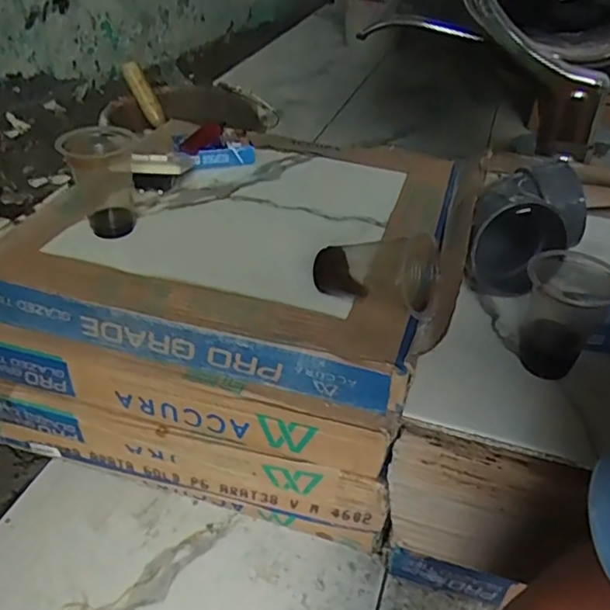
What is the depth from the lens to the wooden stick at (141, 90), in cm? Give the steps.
Opposite edges: (126, 62), (161, 125)
Real size across the line of sight ≈ 13.5 cm
Size in pixels = √((161 - 126)² + (125 - 62)²) = 72 px
Focal length ≈ 590 px
Depth = focal length · real size / size in pixels = 590 · 13.5 / 72 = 110.6 cm
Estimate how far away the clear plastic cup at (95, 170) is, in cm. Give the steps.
Opposite edges: (100, 125), (100, 237)
Real size across the line of sight ≈ 11.1 cm
Size in pixels = 237 - 125 = 112 px
Depth = focal length · real size / size in pixels = 590 · 11.1 / 112 = 58.5 cm
